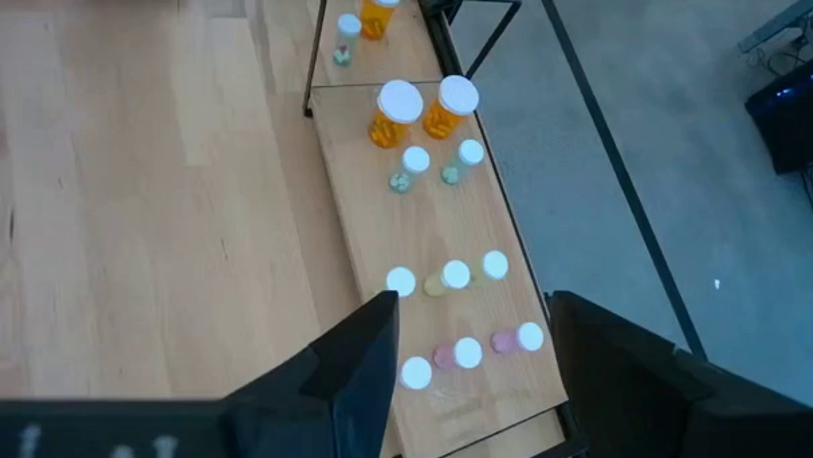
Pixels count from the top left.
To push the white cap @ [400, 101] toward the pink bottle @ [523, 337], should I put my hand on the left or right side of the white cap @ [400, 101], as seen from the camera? Left.
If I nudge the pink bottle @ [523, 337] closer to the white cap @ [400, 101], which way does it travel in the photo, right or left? Left.
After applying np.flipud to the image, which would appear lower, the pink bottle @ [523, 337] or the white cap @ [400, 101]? The white cap.
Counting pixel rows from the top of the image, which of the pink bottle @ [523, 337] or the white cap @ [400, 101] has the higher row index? The pink bottle.
